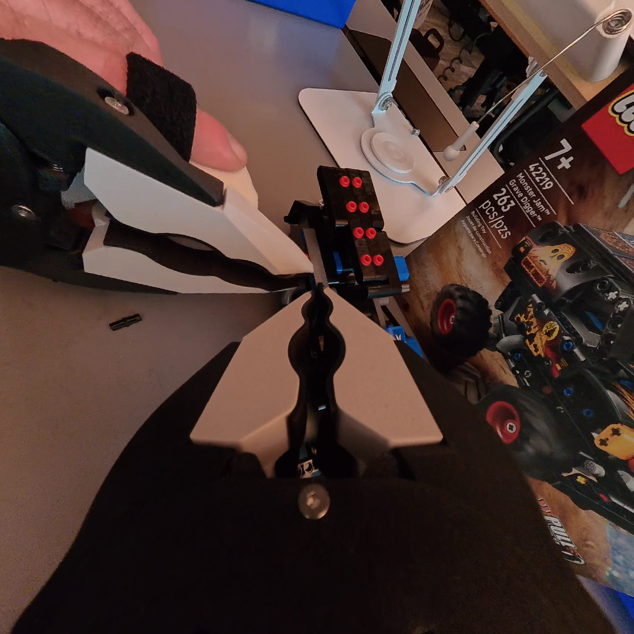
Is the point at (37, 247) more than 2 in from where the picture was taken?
Yes.
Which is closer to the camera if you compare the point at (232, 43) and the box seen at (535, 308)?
The box seen at (535, 308) is closer.
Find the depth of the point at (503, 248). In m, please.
The camera is 0.164 m from the point at (503, 248).
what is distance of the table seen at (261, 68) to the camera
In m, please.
I'd say 0.305 m.
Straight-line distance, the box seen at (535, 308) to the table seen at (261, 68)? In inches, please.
About 14.6 in.
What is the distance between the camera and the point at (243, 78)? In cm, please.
About 28.9 cm from the camera.
